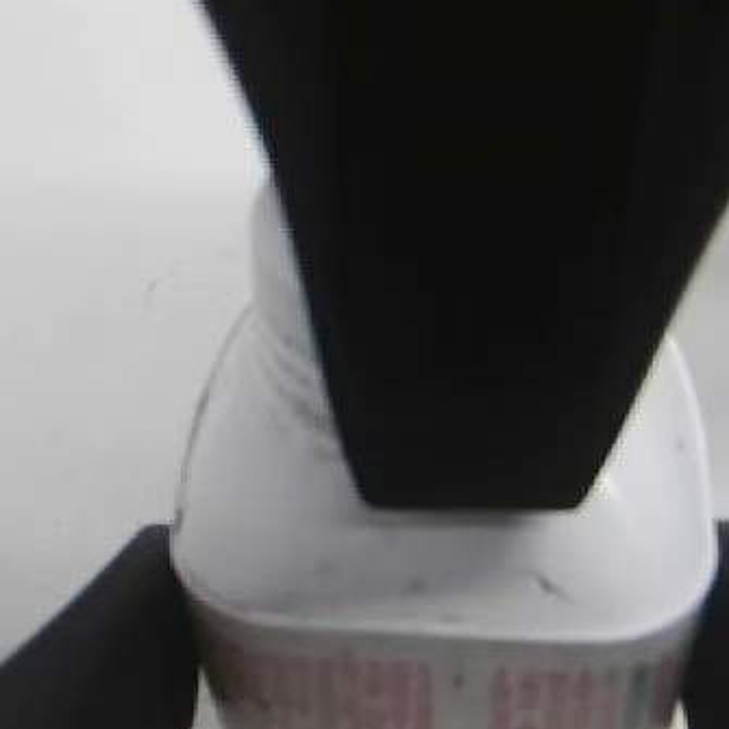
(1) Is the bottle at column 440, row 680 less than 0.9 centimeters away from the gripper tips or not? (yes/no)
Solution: no
